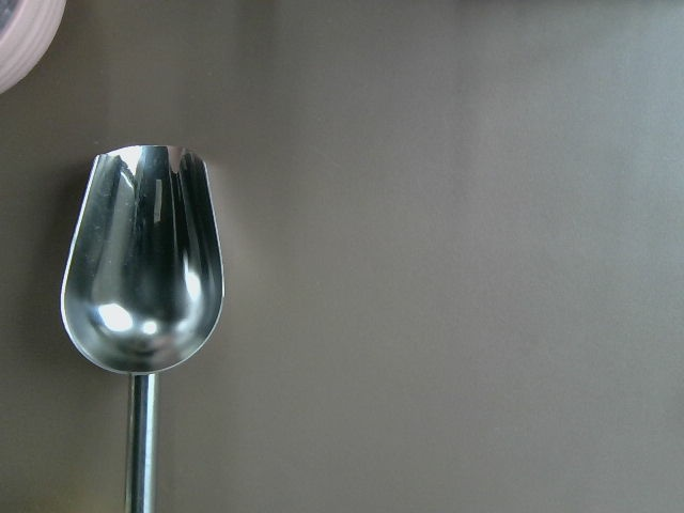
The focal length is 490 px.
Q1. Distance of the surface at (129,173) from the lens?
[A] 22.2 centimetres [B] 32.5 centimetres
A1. [B] 32.5 centimetres

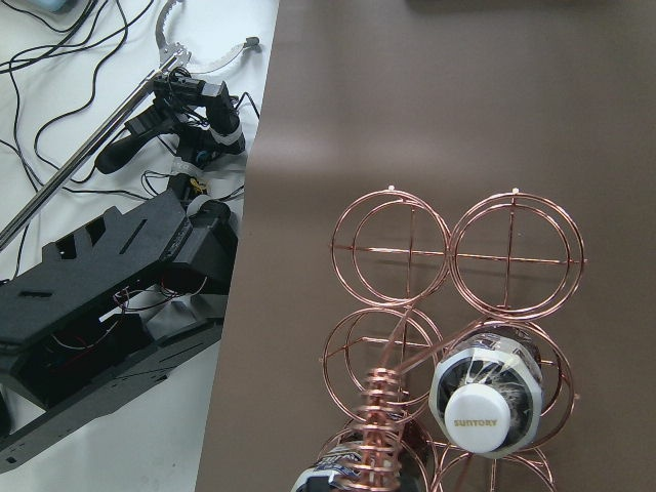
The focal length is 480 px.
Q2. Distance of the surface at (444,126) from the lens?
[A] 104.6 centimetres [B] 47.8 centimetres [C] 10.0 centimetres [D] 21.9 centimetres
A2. [B] 47.8 centimetres

